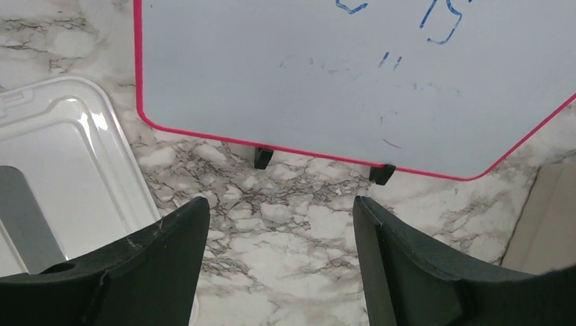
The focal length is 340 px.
Find the distance between point (192, 279) and the camera. (Unit: cm) Number only. Answer: 12.5
Identify the one closer to the camera: point (364, 312) or point (509, 44). Answer: point (509, 44)
Using depth, how far is point (399, 177) from point (548, 193) (cm)? Number only. Answer: 24.0
What is the distance between the camera and point (548, 193) (cm)? Number only. Answer: 48.3
depth from camera for point (399, 177)
(Unit: cm) Number only. Answer: 44.7
Point (435, 152) — depth (cm)? Number only. Answer: 39.1
If I'm looking through this camera, how far away is point (469, 240) (cm)? Number only. Answer: 48.9
